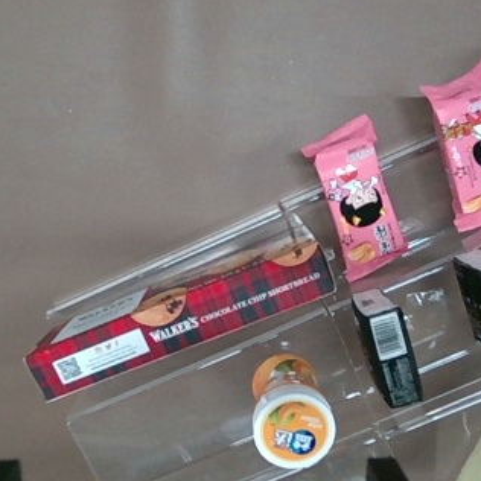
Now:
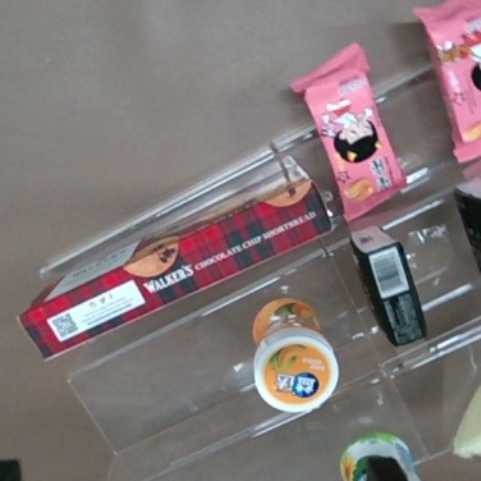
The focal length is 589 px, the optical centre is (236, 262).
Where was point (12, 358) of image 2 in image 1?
[11, 396]
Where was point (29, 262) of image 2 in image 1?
[36, 303]
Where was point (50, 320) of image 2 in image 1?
[56, 363]
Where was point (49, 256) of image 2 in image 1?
[56, 298]
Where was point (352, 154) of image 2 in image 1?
[357, 218]
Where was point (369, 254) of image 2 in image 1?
[369, 318]
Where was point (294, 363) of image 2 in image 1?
[293, 419]
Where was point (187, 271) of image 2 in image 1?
[193, 323]
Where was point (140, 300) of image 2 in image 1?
[145, 348]
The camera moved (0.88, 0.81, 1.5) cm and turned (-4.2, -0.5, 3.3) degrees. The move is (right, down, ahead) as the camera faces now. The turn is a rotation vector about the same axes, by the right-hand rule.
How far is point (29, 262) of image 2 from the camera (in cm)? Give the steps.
In image 1: (36, 303)
Lens distortion: small
Corrected for the turn = (36, 303) rotated by (4.2, 0.5, -3.3) degrees = (44, 271)
Parallax in x = 44 - 29 = 15 px
Pixels from centre = 44 - 236 = -192 px
Depth = (focal length * move right - pixels from centre * move ahead) / parallax = (589 * 0.88 - (-192) * 1.5) / 15 = (518.32 - (-288)) / 15 = 806.32 / 15 = 53.8 cm
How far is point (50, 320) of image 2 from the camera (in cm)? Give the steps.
In image 1: (56, 363)
Lens distortion: small
Corrected for the turn = (56, 363) rotated by (4.2, 0.5, -3.3) degrees = (68, 329)
Parallax in x = 68 - 50 = 18 px
Pixels from centre = 68 - 236 = -168 px
Depth = (focal length * move right - pixels from centre * move ahead) / parallax = (589 * 0.88 - (-168) * 1.5) / 18 = (518.32 - (-252)) / 18 = 770.32 / 18 = 42.8 cm
